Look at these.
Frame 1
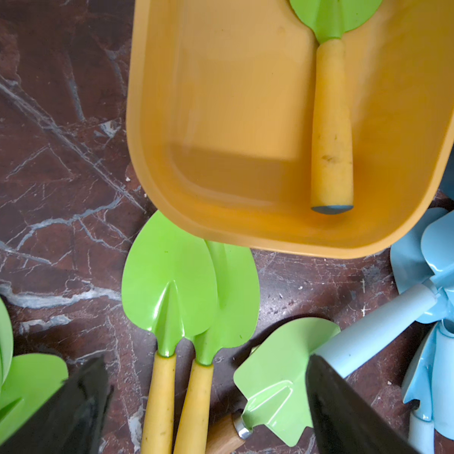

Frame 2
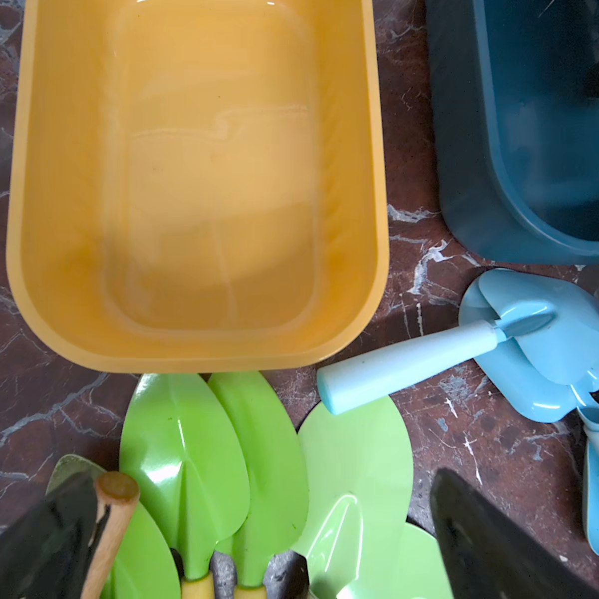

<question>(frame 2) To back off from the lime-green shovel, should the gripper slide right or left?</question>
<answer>right</answer>
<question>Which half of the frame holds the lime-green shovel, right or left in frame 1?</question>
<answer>right</answer>
